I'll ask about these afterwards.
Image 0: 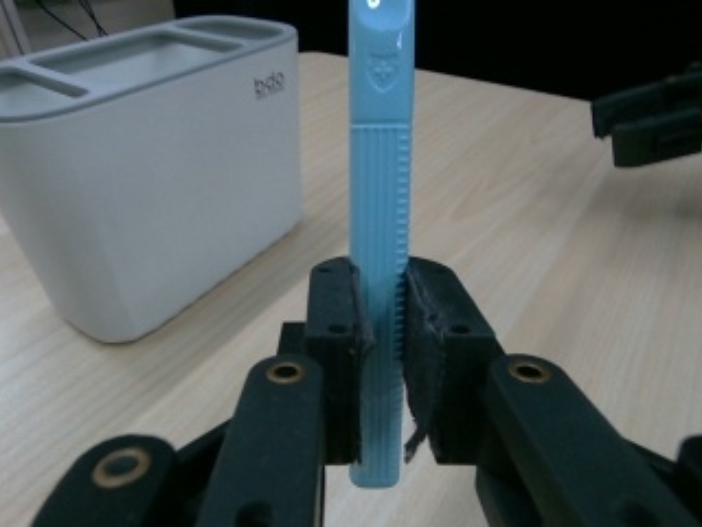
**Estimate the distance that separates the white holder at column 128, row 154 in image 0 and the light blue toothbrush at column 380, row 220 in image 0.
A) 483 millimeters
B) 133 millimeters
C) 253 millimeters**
B)

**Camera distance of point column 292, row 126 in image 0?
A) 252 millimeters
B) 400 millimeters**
A)

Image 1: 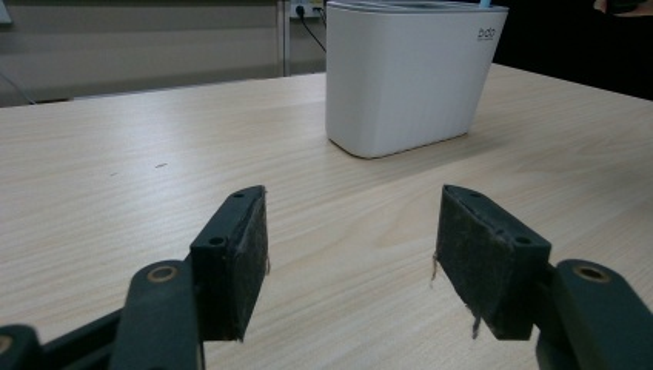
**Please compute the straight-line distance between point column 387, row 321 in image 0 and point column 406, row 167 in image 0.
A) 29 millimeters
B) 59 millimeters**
A)

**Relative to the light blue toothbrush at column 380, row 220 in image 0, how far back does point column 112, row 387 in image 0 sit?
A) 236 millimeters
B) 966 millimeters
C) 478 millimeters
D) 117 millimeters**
D)

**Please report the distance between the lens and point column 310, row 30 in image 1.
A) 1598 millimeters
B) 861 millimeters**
A)

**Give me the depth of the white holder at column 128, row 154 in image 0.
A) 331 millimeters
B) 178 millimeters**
B)

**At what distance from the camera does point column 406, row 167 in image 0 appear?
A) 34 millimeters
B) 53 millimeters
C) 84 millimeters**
C)

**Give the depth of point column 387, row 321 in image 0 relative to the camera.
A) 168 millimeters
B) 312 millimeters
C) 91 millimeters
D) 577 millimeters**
C)

